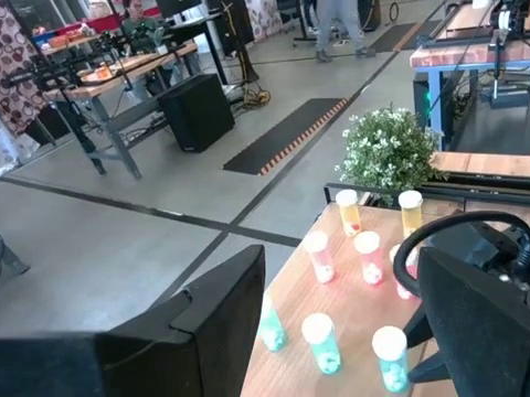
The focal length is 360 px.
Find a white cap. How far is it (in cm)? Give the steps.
Position in the image: (388, 338)
Edges: (372, 344), (406, 344)
Size in the image = 406 - 372 = 34 px
True size ≈ 2.7 cm
Depth = focal length × true size / size in the image = 360 × 2.7 / 34 = 28.6 cm
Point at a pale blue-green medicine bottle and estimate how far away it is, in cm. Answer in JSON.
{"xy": [317, 326], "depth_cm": 31.4}
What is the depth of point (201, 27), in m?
3.87
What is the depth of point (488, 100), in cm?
236.5
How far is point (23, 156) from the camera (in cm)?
399.8
